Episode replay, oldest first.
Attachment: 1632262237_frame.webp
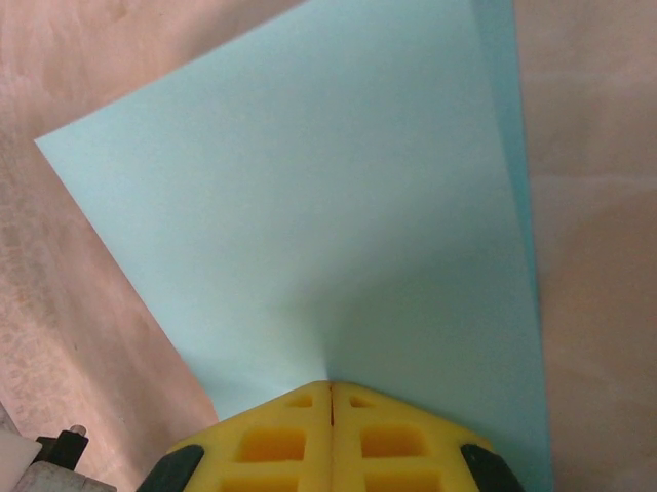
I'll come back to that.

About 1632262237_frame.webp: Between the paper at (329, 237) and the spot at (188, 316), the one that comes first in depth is the paper at (329, 237).
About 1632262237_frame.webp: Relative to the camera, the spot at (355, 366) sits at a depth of 0.09 metres.
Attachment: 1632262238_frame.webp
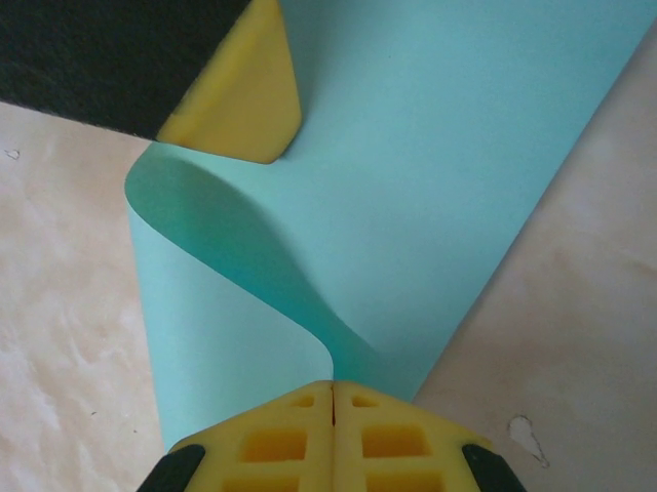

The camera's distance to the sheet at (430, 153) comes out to 0.10 metres.
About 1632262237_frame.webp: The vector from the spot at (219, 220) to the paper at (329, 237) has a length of 0.03 metres.
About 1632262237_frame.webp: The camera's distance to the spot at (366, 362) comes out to 0.08 metres.
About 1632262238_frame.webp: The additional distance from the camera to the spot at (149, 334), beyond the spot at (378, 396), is 0.03 metres.
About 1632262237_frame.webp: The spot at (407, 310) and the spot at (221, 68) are 0.06 metres apart.
